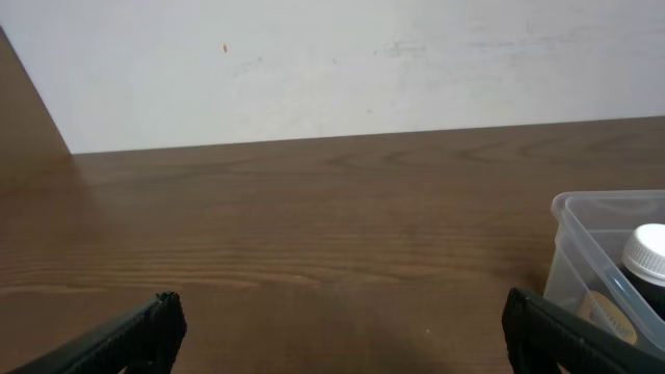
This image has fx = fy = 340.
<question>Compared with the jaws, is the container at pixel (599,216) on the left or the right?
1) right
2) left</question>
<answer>1)</answer>
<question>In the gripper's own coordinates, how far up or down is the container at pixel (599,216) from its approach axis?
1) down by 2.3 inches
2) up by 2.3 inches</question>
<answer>1)</answer>
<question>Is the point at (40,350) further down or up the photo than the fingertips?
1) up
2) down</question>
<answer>2)</answer>
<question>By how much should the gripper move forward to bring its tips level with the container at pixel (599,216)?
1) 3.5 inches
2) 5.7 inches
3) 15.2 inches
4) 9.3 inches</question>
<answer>2)</answer>
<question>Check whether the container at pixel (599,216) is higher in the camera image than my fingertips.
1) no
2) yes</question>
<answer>2)</answer>
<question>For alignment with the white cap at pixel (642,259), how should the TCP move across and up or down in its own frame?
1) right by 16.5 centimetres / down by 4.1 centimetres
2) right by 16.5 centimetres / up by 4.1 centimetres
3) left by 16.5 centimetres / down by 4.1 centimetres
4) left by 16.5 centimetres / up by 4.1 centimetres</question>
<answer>1)</answer>
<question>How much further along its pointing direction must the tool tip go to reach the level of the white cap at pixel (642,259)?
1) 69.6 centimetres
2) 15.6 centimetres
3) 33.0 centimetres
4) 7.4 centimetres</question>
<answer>4)</answer>
